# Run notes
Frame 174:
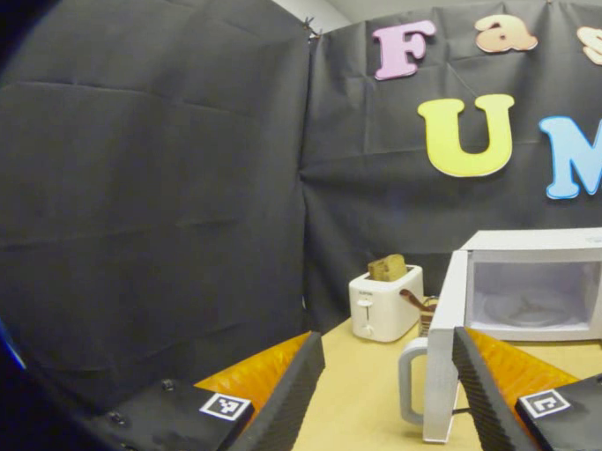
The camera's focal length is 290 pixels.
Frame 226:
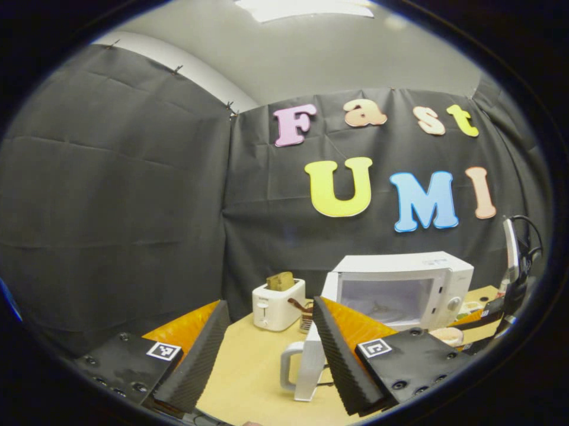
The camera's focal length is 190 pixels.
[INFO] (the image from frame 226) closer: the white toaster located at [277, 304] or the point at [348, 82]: white toaster located at [277, 304]
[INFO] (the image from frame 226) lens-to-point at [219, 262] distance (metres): 0.959
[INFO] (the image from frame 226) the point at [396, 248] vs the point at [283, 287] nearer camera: point at [283, 287]
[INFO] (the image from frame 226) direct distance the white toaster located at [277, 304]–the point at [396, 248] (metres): 0.613
